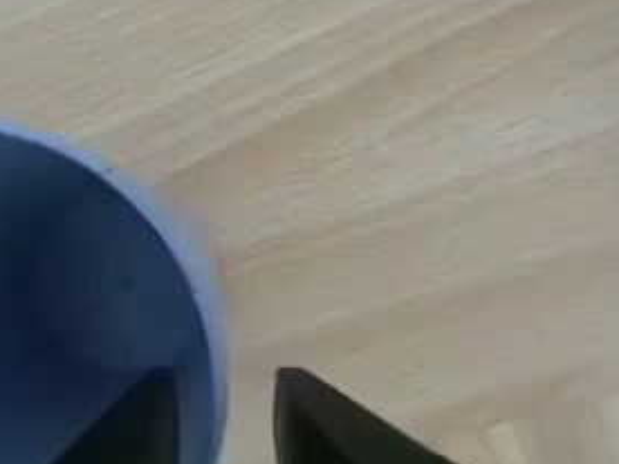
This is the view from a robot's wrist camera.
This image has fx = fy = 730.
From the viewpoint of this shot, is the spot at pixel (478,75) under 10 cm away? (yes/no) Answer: No
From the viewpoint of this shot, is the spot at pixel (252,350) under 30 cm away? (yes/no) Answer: Yes
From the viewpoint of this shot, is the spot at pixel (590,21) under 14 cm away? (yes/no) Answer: No
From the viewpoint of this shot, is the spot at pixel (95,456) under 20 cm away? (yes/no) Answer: Yes
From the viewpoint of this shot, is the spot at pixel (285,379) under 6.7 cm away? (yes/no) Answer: No
